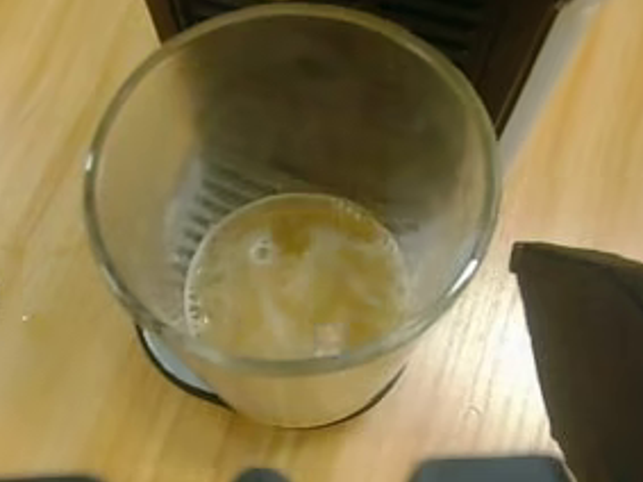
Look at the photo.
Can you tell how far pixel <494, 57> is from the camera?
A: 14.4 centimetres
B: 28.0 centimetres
A
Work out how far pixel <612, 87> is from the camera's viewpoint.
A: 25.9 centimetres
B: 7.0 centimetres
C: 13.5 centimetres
A
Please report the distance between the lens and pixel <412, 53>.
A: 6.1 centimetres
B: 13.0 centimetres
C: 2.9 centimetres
B
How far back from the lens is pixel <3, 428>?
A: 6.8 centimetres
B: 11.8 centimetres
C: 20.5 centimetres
C
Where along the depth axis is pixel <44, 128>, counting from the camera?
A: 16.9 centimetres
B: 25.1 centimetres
B
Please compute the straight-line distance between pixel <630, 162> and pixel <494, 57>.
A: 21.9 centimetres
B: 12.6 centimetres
B
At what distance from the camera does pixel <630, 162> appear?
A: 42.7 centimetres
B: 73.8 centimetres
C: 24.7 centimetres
C
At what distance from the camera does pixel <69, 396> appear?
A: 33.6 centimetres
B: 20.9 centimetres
B
